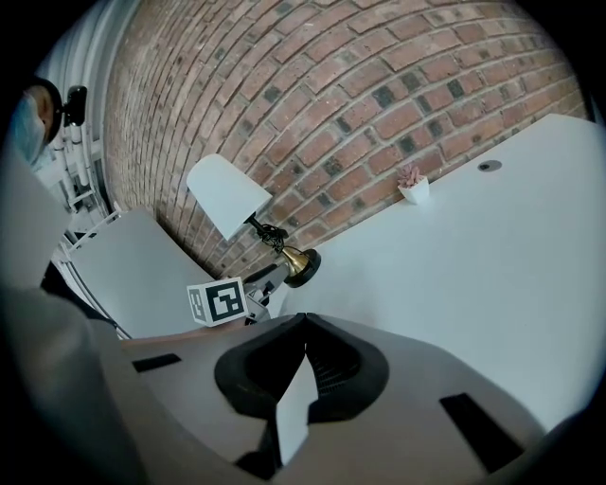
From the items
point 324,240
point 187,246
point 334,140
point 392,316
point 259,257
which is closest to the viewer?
point 392,316

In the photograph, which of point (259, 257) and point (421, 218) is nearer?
point (421, 218)

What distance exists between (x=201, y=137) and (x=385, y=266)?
0.620 meters

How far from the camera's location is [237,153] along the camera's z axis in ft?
1.170

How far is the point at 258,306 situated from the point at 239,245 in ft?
1.384

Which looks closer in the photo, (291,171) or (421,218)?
(421,218)

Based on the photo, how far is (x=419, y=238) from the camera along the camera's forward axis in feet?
0.697

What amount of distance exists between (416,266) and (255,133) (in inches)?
18.18

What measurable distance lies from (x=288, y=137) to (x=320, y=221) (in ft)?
0.804

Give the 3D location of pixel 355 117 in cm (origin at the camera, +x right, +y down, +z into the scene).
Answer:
(11.2, -27.4, 24.7)

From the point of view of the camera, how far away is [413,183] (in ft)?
0.786

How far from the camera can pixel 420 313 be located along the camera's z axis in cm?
13.9

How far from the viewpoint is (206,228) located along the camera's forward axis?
584mm

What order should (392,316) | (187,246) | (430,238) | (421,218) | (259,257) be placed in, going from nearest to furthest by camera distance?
(392,316), (430,238), (421,218), (259,257), (187,246)

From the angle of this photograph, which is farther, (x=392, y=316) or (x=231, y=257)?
(x=231, y=257)

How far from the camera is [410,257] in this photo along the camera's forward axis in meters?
0.205

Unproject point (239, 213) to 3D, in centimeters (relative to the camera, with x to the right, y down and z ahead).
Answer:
(-13.6, -5.9, 27.8)

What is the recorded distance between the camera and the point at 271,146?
0.327 m

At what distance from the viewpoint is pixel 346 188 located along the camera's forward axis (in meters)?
0.350

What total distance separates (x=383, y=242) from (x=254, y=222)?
0.304 m

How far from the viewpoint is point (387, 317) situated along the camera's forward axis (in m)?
0.167

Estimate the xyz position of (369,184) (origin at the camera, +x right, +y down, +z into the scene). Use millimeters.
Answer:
(164, -145, 327)

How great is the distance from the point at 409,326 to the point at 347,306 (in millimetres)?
108
